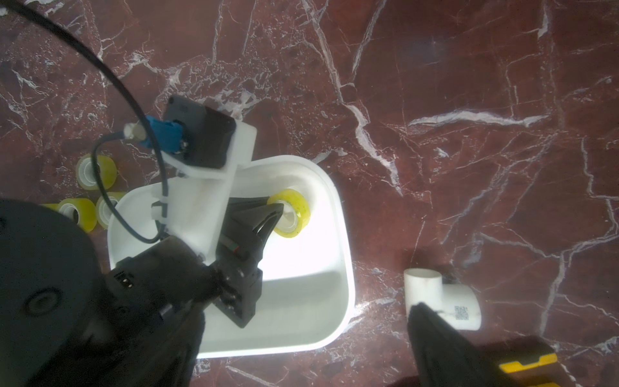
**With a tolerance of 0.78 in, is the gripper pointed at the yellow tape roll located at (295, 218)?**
No

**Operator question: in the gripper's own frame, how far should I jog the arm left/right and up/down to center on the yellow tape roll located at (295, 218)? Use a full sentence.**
The in-plane displacement from the gripper axis to the yellow tape roll located at (295, 218) amounts to 1.1 cm to the left and 4.5 cm down.

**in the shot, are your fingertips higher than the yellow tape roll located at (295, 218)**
No.

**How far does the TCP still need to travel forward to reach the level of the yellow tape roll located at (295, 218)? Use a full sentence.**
Only counting the approach direction, the yellow tape roll located at (295, 218) is forward of the fingertip plane by 13.9 cm.

